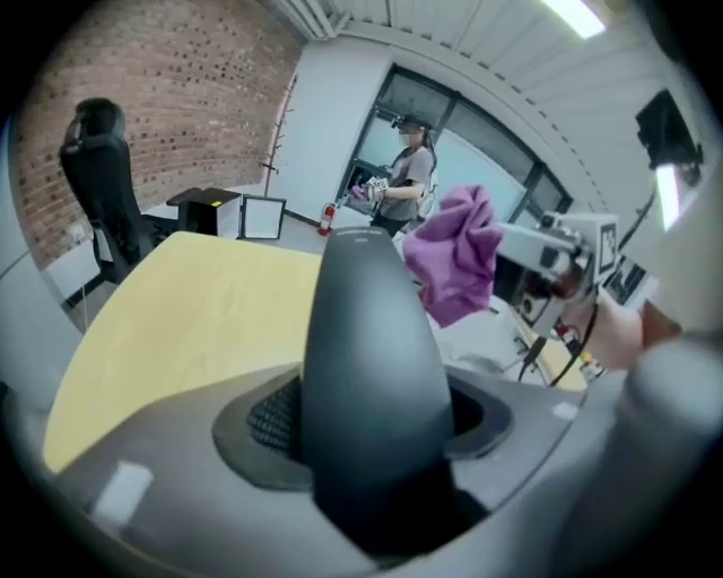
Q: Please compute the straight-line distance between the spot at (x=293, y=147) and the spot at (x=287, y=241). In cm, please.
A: 128.9 centimetres
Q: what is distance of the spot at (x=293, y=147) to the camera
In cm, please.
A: 178.0 centimetres
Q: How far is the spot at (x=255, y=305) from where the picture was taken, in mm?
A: 294 millimetres
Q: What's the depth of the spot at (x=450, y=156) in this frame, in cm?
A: 179.5 centimetres
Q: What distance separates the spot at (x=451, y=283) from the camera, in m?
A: 0.146 metres
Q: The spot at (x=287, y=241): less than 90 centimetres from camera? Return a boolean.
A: false
